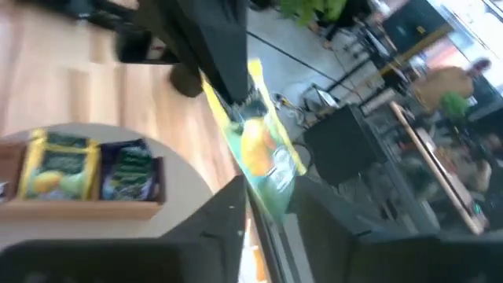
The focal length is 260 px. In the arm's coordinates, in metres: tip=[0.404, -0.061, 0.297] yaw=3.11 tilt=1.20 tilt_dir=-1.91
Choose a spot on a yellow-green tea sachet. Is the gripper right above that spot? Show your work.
Yellow-green tea sachet: at (263, 153)
Where the gripper would land: (261, 194)
Gap right in the image ≈ -0.003 m
Gap up in the image ≈ 0.019 m
Image right, in the arm's axes = (cos(yaw), sin(yaw)) = (cos(3.11), sin(3.11)) = (-1.000, 0.032)
Image up, in the arm's axes = (-sin(yaw), cos(yaw)) = (-0.032, -1.000)
Move = gap right × image right + gap up × image up = -0.003 × (-1.000, 0.032) + 0.019 × (-0.032, -1.000) = (0.002, -0.019) m
Goal = tip + move = (0.404, -0.061) + (0.002, -0.019) = (0.406, -0.080) m
Length of the move = √(0.002² + (-0.019)²) = 0.019 m
Lined up (within 0.02 m)? 0.019 < 0.02, so yes
